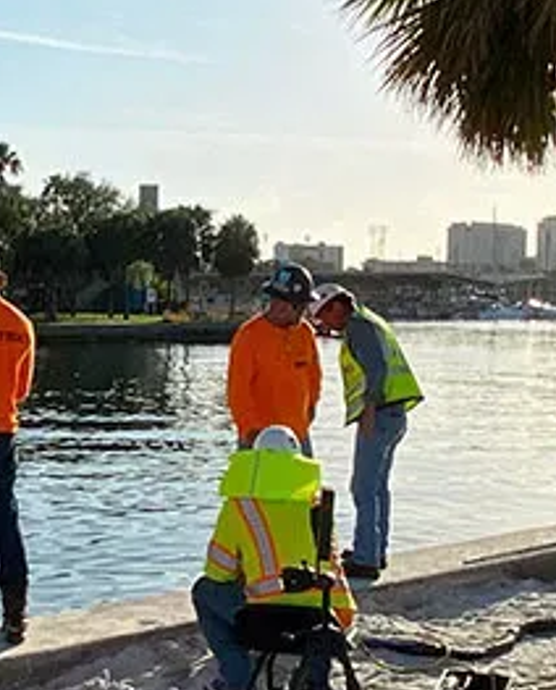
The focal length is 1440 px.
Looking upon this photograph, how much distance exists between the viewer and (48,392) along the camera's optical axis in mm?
46476

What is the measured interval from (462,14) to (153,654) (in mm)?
3599

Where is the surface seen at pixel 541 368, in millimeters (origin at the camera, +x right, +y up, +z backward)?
(11510, -1028, -63189)

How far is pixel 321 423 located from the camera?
115ft

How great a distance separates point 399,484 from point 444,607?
14308mm

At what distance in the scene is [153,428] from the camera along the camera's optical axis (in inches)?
1338

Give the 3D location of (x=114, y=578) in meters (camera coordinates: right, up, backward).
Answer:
(-1.66, -2.36, -14.58)

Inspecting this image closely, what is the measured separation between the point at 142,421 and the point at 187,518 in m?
17.1

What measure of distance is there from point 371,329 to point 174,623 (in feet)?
7.79

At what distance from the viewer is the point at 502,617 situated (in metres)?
8.00

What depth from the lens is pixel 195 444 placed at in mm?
30329

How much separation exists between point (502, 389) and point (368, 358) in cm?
4051

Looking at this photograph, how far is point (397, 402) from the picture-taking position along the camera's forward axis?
338 inches

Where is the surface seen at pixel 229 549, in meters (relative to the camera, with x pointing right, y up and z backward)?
(-0.18, -0.76, -5.37)

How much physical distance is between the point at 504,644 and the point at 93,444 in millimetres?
23222

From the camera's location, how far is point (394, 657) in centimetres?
700

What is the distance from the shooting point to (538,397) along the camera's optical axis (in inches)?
1766

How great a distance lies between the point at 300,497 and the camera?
5179 mm
